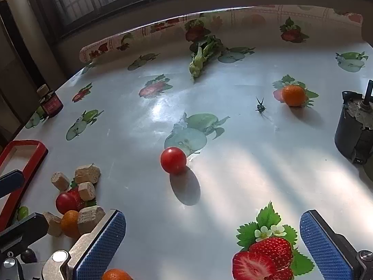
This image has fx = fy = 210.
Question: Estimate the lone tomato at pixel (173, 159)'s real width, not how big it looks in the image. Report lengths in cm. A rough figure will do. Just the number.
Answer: 3

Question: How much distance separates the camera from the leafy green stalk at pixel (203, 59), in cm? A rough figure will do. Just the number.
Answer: 41

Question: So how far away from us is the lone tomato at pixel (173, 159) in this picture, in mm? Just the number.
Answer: 241

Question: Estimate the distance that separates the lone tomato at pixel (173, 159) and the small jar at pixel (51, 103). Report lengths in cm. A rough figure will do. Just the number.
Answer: 46

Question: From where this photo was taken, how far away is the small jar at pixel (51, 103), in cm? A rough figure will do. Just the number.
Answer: 44

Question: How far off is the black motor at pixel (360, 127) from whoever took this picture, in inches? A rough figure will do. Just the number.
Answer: 7

